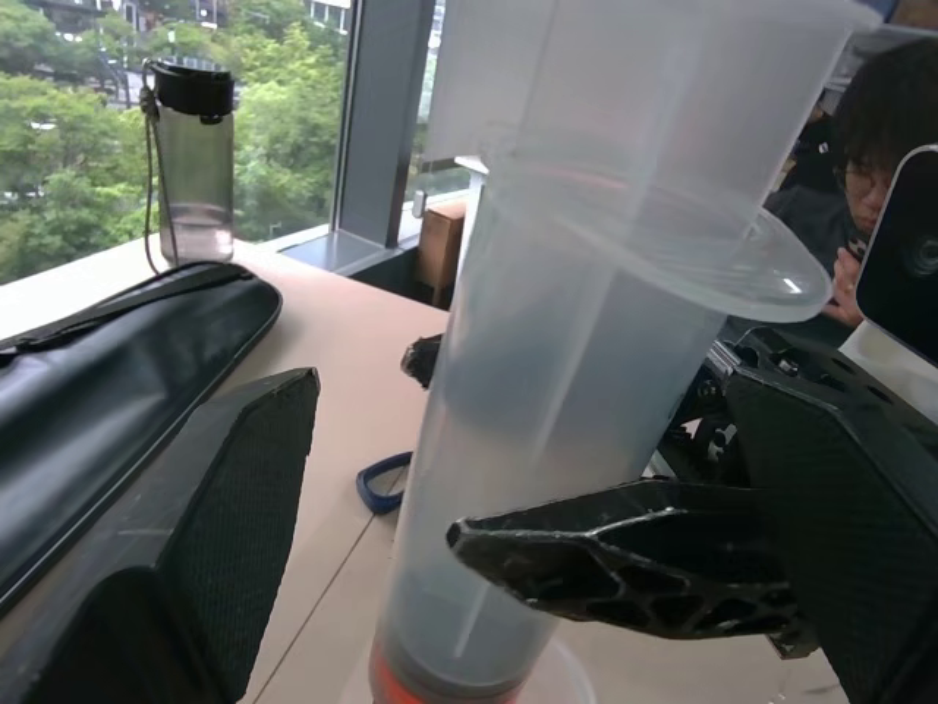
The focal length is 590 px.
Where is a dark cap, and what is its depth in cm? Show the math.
Location: (200, 91)
Edges: (156, 86), (233, 91)
Span in the image = √((233 − 156)² + (91 − 86)²) = 77 px
Physical span ≈ 6.3 cm
Depth = focal length × physical span / span in the image = 590 × 6.3 / 77 = 48.3 cm
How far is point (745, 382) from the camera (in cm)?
9.6
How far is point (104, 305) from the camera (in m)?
0.422
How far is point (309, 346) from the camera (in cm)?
49.4
